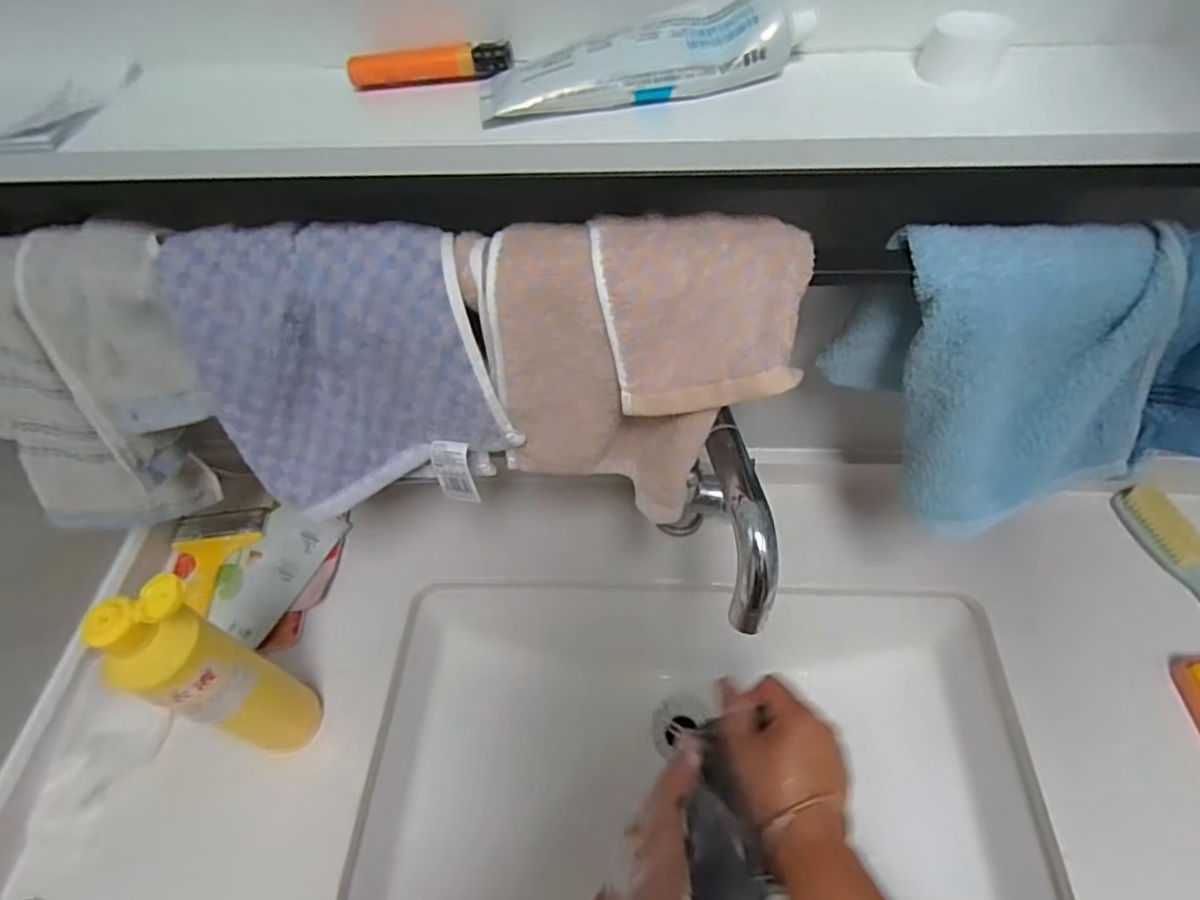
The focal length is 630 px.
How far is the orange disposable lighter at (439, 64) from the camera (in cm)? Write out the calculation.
Edges: (347, 74), (513, 57)
Actual span ≈ 8.3 cm
Span in the image = √((513 - 347)² + (74 - 57)²) = 167 px
Distance = focal length × actual span / span in the image = 630 × 8.3 / 167 = 31.3 cm
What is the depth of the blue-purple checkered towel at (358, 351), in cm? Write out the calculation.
Edges: (244, 227), (338, 514)
Actual span ≈ 18.4 cm
Span in the image = √((338 - 244)² + (514 - 227)²) = 302 px
Distance = focal length × actual span / span in the image = 630 × 18.4 / 302 = 38.4 cm
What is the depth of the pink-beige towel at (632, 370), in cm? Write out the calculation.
Edges: (456, 272), (813, 272)
Actual span ≈ 21.1 cm
Span in the image = 813 - 456 = 357 px
Distance = focal length × actual span / span in the image = 630 × 21.1 / 357 = 37.2 cm
